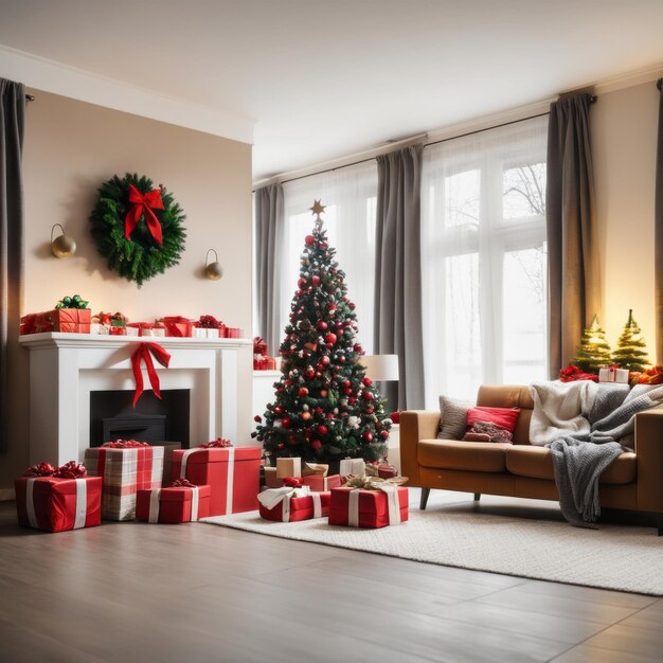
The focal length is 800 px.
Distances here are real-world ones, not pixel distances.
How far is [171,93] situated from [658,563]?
195 inches

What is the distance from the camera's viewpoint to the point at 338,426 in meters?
5.86

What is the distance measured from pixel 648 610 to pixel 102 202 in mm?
4609

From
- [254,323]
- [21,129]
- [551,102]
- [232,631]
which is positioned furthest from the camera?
[254,323]

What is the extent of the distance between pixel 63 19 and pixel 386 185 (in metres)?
3.55

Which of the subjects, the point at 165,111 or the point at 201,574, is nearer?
the point at 201,574

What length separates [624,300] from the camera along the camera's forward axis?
6.09 meters

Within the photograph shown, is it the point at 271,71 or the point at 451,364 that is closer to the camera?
the point at 271,71

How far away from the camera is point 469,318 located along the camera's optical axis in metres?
7.13

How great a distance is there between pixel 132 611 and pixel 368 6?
3.79 metres

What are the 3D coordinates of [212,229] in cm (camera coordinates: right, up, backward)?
(-101, 86, -673)

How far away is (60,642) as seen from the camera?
2.37 meters

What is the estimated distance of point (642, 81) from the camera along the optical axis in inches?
238

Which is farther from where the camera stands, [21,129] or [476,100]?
[476,100]

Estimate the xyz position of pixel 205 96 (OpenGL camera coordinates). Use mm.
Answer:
(-1018, 1904, -6469)

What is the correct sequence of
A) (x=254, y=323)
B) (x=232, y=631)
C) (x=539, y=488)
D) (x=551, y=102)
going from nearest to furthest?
(x=232, y=631)
(x=539, y=488)
(x=551, y=102)
(x=254, y=323)

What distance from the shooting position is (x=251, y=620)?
2611mm

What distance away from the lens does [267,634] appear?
8.04 feet

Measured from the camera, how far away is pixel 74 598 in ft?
9.43

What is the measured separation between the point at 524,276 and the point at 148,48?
3503 mm

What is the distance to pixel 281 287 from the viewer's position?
28.8 feet

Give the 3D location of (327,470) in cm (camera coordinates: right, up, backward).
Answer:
(-3, -99, -567)

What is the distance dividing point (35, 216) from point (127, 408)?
59.7 inches
